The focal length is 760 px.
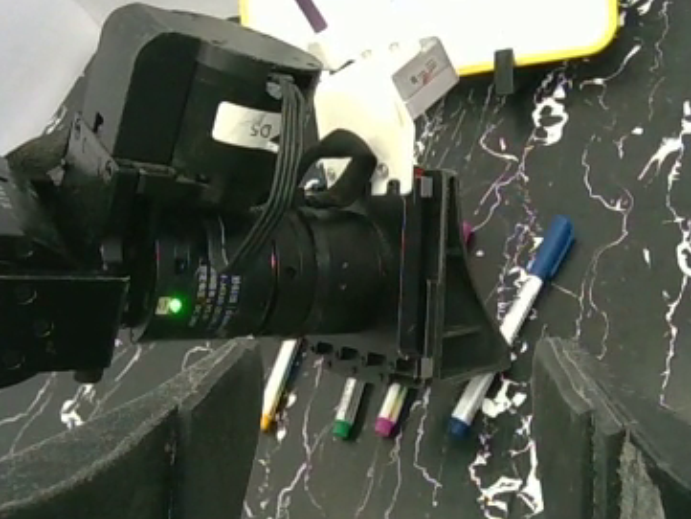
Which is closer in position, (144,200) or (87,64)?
(144,200)

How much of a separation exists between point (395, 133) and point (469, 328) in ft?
0.353

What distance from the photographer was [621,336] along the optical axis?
384mm

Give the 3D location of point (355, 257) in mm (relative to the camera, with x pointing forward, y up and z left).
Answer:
(317, 1, -5)

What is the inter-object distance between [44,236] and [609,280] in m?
0.290

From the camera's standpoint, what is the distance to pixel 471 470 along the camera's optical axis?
38.3cm

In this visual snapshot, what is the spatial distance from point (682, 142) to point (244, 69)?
0.298 metres

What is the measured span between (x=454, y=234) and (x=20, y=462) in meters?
0.275

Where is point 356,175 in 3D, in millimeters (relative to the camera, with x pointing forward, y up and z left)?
(336, 37, -6)

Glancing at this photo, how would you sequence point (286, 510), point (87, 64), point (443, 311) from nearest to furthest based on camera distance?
point (443, 311) → point (286, 510) → point (87, 64)

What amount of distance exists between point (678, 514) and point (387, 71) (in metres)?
0.273

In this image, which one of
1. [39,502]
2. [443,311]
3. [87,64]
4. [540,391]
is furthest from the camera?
[87,64]

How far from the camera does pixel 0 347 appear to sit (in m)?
0.240

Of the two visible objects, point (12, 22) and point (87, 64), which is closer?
point (12, 22)

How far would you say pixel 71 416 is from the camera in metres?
0.557

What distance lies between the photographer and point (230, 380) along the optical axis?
125 mm

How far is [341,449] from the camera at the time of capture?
43.0cm

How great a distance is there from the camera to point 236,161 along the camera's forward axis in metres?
0.262

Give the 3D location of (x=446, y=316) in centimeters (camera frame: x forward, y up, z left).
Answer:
(35.9, -2.8, -4.9)

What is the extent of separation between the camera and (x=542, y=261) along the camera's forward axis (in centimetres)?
42.0

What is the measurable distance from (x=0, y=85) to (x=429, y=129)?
19.95 inches

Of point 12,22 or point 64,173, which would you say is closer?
point 64,173

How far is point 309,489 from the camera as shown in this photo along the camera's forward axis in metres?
0.425
